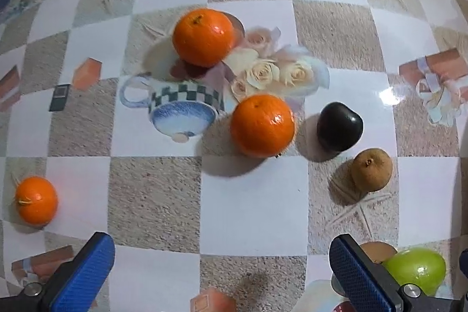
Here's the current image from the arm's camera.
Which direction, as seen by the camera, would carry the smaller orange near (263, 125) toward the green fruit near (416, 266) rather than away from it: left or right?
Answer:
Right
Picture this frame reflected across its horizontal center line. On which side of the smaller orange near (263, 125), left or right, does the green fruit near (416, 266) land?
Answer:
Right
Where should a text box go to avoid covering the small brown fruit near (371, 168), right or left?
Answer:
Left
